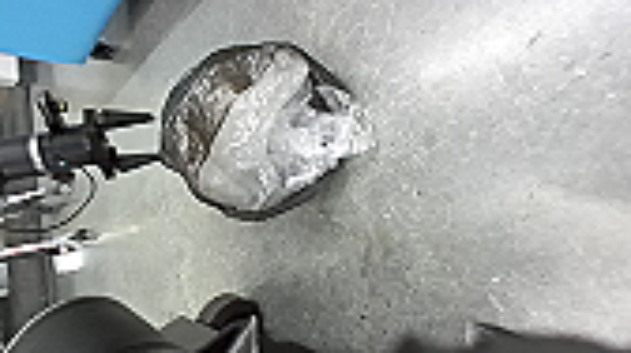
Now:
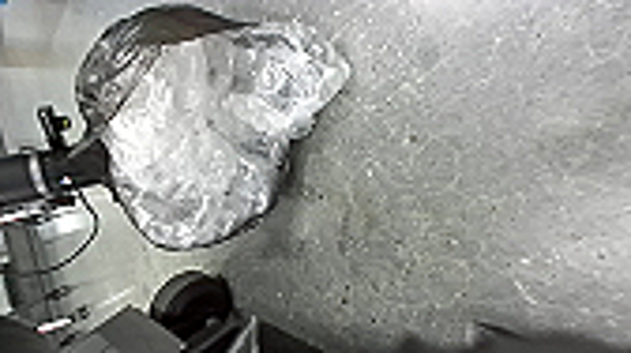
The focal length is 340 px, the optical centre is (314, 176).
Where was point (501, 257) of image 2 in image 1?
[479, 277]
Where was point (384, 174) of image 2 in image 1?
[398, 217]
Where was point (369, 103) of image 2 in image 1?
[389, 166]
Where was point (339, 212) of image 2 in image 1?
[362, 244]
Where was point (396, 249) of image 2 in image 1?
[405, 273]
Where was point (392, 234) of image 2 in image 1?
[403, 261]
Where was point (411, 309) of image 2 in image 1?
[416, 321]
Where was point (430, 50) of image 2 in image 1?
[431, 136]
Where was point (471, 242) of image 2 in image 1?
[459, 267]
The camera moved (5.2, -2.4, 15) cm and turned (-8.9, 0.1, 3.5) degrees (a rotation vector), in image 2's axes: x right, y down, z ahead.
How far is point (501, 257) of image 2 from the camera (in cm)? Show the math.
Same point in image 1: (479, 277)
Lens distortion: small
Without the rotation = (479, 277) rotated by (8.9, -0.1, -3.5) degrees = (477, 212)
Disparity in y = 212 − 257 = -45 px
Pixels from centre = 212 − 176 = 36 px
Depth = (focal length × move down − pixels from centre × move ahead) ÷ disparity = (340 × (-2.4) − 36 × 15) ÷ (-45) = (-816 − 540) ÷ (-45) = -1356 ÷ (-45) = 30.1 cm
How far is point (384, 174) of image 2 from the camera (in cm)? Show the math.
Same point in image 1: (398, 217)
Lens distortion: small
Without the rotation = (398, 217) rotated by (8.9, -0.1, -3.5) degrees = (398, 159)
Disparity in y = 159 − 174 = -15 px
Pixels from centre = 159 − 176 = -17 px
Depth = (focal length × move down − pixels from centre × move ahead) ÷ disparity = (340 × (-2.4) − (-17) × 15) ÷ (-15) = (-816 − (-255)) ÷ (-15) = -561 ÷ (-15) = 37.4 cm
